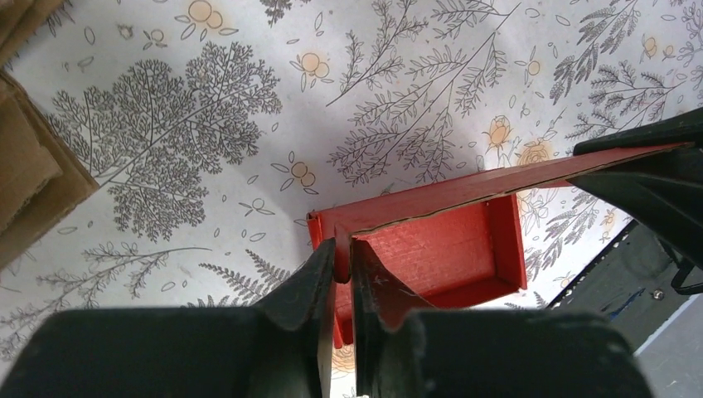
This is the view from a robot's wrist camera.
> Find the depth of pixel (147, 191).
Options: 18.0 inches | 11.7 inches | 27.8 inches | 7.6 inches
7.6 inches
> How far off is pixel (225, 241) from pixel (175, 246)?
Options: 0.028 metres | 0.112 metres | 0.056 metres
0.028 metres
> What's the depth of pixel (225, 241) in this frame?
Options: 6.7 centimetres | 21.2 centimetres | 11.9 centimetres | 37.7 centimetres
21.2 centimetres
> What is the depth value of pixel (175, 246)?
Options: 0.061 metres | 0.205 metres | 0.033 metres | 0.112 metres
0.205 metres
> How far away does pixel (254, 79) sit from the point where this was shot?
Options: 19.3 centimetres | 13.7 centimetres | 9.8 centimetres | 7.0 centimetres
19.3 centimetres
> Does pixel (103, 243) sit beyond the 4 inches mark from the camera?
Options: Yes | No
Yes
